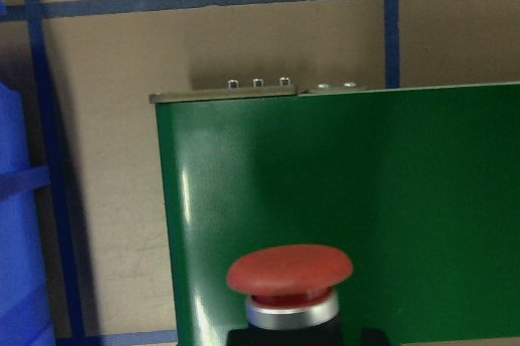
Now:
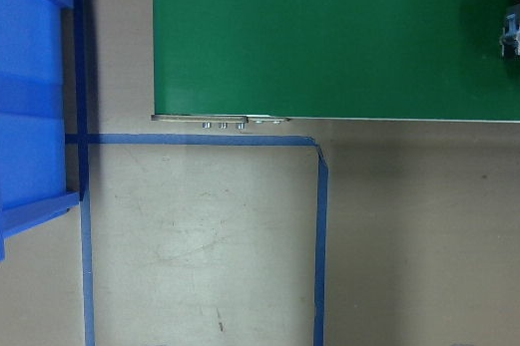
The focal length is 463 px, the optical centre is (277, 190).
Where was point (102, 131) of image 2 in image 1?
[104, 332]
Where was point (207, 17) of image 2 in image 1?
[242, 224]
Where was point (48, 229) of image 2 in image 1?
out of view
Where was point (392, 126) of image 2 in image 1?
hidden
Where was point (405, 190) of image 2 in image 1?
out of view
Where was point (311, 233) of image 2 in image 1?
out of view
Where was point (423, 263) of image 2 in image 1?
out of view
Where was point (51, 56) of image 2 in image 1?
[27, 259]
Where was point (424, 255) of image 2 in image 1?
out of view
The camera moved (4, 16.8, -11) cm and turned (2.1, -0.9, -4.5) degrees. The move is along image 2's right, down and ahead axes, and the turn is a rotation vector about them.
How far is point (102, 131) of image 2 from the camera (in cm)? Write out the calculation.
Match in image 1: (104, 332)
Lens distortion: small
With the camera's turn undone = (104, 332) rotated by (-2.1, 0.9, 4.5) degrees = (99, 336)
Shift in y = 336 - 131 = 205 px
Pixels from centre = 336 - 190 = 146 px
Depth = (focal length * move down - pixels from centre * move ahead) / shift = (463 * 16.8 - 146 * (-11)) / 205 = (7778.4 - (-1606)) / 205 = 9384.4 / 205 = 45.8 cm
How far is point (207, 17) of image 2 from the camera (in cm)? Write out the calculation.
Match in image 1: (242, 224)
Lens distortion: small
With the camera's turn undone = (242, 224) rotated by (-2.1, 0.9, 4.5) degrees = (246, 238)
Shift in y = 238 - 17 = 221 px
Pixels from centre = 238 - 190 = 48 px
Depth = (focal length * move down - pixels from centre * move ahead) / shift = (463 * 16.8 - 48 * (-11)) / 221 = (7778.4 - (-528)) / 221 = 8306.4 / 221 = 37.6 cm
